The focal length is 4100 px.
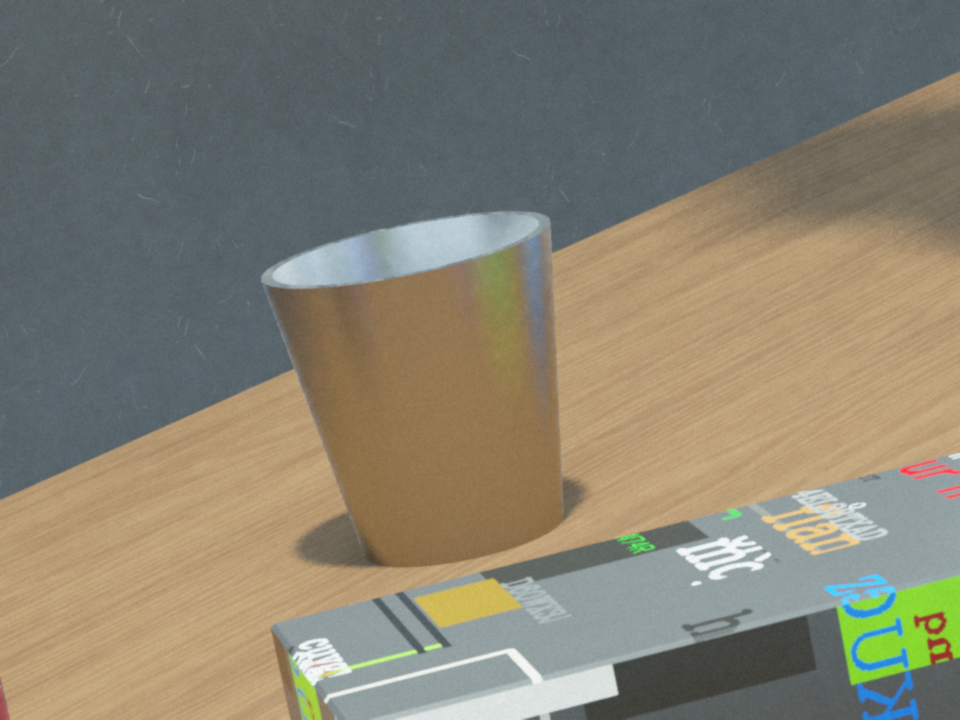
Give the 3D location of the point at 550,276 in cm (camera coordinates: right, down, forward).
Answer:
(1.8, -2.1, 102.8)

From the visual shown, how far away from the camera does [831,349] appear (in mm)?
1176

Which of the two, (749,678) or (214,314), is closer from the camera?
(749,678)

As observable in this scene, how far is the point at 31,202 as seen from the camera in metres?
1.345

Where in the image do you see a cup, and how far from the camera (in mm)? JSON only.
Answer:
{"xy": [432, 381], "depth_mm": 1007}

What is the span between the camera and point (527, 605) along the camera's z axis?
2.274 ft

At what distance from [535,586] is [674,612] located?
1.57 inches

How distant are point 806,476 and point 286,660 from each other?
35.6 cm

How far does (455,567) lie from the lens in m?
1.019

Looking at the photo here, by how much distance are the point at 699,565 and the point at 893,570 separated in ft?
0.132

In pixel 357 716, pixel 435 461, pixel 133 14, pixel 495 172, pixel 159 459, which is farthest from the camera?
pixel 495 172

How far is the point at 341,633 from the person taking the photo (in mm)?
699

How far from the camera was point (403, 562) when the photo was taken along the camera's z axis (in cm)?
102.9

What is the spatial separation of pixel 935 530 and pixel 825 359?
47.8 centimetres

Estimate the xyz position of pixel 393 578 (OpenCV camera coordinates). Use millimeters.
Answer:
(-22, 54, 1021)

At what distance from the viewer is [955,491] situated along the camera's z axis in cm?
71.0

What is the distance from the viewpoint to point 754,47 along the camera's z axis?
5.487 feet

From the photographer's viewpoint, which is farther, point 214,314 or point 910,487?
point 214,314
